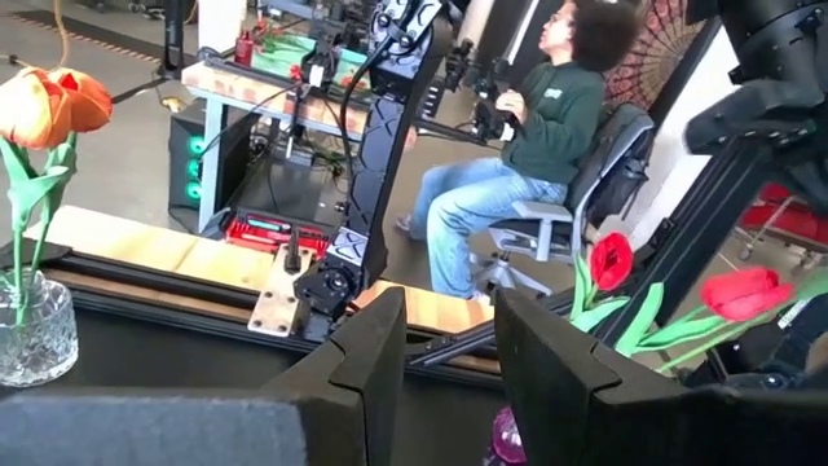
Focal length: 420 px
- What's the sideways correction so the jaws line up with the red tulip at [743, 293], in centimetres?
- Right: 21.3 centimetres
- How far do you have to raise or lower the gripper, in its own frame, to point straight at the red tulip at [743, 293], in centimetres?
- Down: 7.8 centimetres
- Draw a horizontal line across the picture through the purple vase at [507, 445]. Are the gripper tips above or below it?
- Above
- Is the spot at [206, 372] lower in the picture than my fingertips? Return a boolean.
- True
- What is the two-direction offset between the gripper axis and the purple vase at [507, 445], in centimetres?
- Right: 9.3 centimetres, then down: 33.2 centimetres
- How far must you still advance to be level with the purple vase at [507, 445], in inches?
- 10.6 inches
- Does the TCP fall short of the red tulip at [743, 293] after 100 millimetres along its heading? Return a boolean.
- True
